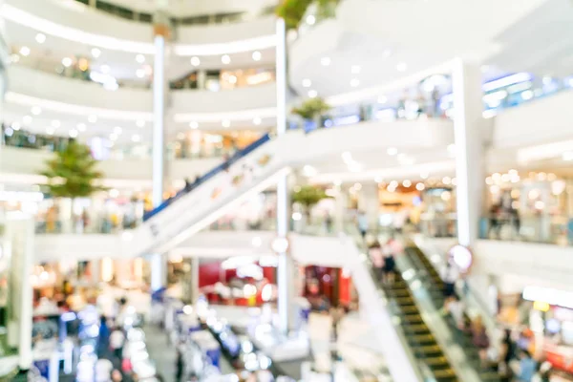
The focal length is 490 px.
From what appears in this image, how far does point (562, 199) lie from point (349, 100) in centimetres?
799

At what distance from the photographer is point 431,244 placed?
12.5 metres

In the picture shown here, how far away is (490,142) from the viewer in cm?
1196

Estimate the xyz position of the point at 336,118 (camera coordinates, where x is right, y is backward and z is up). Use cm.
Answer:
(144, -1401, 206)

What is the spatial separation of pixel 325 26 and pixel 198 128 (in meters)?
9.89

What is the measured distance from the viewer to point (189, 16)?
73.3 feet

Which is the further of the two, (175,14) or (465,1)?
(175,14)

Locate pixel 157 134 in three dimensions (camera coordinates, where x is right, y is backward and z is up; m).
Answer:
(-5.30, -20.03, 2.33)

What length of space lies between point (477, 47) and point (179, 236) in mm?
10773

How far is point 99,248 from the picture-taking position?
16484mm

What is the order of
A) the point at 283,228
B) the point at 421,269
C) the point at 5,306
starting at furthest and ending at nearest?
the point at 283,228
the point at 421,269
the point at 5,306

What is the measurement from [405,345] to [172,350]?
7.80m

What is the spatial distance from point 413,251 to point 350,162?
14.1 ft

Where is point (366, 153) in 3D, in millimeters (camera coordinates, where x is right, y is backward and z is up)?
(2198, -13492, 1040)

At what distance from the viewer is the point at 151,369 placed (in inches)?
457

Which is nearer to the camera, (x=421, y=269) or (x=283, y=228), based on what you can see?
(x=421, y=269)

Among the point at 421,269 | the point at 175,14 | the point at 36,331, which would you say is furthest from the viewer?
the point at 175,14

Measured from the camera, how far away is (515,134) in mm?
10977

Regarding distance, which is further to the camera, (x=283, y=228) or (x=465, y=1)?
(x=283, y=228)

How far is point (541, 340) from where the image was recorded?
12227mm

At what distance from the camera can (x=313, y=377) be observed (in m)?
11.4

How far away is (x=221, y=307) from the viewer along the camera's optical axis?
2081cm

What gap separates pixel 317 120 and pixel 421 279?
576cm
